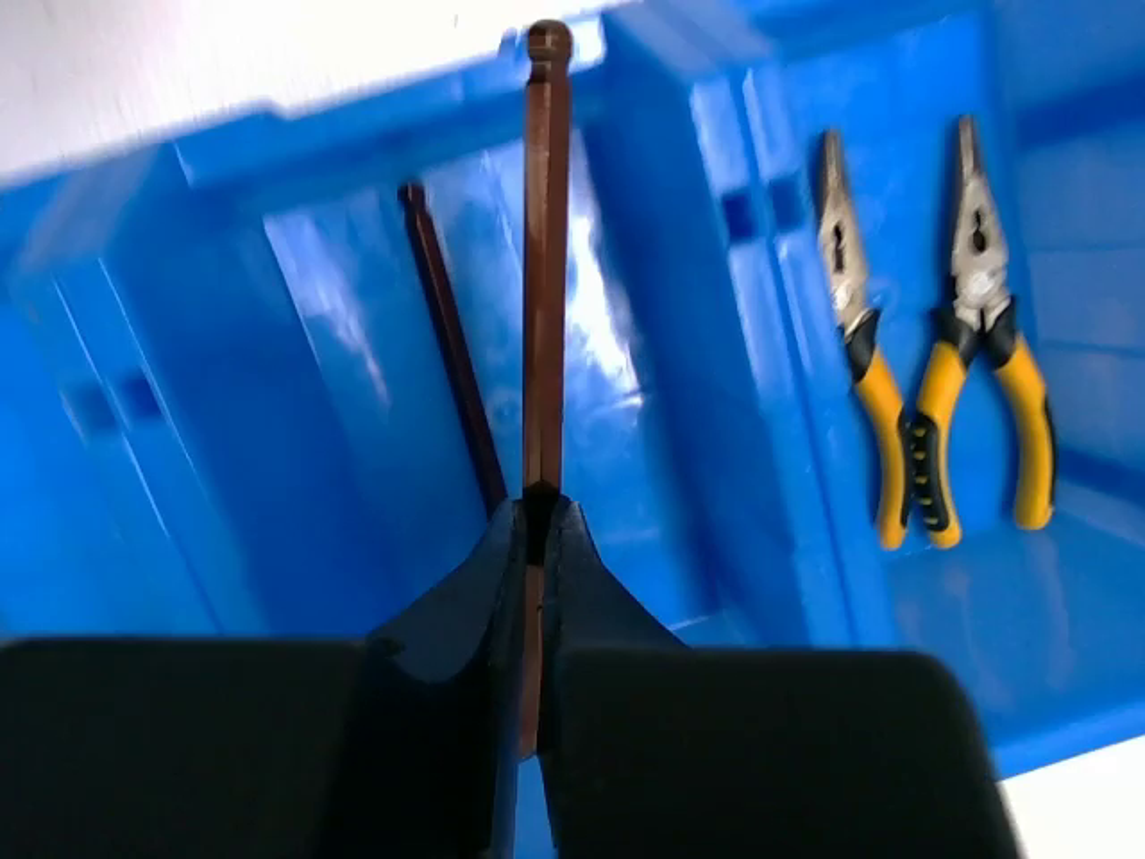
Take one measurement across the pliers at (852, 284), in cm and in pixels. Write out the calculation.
True span ≈ 16.0 cm
Edges: (823, 137), (904, 535)
Span in the image = √((904 - 823)² + (535 - 137)²) = 406 px
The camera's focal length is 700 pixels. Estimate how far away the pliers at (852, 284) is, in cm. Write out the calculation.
Distance from the camera = focal length · true span / span in the image = 700 · 16.0 / 406 = 27.6 cm
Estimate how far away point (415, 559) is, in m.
0.283
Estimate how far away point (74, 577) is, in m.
0.275
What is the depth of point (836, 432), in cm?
17.1
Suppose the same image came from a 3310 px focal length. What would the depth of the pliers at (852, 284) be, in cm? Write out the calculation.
Distance from the camera = focal length · true span / span in the image = 3310 · 16.0 / 406 = 130.4 cm
